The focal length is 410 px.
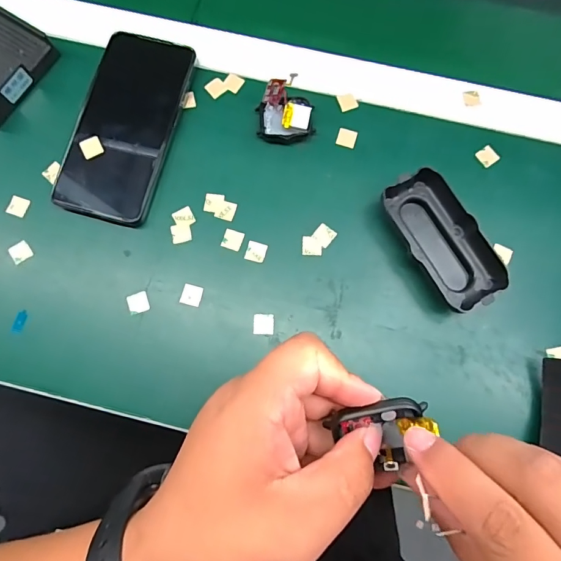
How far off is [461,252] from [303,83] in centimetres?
19.5

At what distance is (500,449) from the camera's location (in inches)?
6.59

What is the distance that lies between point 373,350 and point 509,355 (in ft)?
0.344

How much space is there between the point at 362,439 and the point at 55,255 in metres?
0.279

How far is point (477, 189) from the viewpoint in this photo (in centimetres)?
34.2

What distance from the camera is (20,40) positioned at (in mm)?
356

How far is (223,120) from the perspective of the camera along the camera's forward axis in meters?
0.358

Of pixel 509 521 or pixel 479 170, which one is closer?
pixel 509 521

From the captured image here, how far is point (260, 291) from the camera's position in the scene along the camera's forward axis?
0.327 m

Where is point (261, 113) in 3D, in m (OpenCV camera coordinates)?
(-0.016, -0.143, 0.352)

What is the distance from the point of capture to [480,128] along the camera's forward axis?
35.7 cm

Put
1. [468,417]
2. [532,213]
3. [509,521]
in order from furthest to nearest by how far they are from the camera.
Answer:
[532,213]
[468,417]
[509,521]

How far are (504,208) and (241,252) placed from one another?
0.718 feet

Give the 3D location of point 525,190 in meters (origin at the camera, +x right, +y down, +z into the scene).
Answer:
(0.204, -0.074, 0.342)

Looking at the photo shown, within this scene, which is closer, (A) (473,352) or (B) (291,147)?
(A) (473,352)

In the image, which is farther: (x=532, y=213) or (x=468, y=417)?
(x=532, y=213)

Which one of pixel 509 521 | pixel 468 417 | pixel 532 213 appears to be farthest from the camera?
pixel 532 213

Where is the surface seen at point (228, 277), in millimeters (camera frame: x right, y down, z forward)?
(-42, -3, 330)

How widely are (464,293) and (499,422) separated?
0.099 m

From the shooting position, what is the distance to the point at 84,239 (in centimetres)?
33.7

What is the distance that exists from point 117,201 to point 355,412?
0.827 ft

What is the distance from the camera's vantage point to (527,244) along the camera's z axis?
0.332 metres

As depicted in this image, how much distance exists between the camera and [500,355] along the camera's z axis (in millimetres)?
315
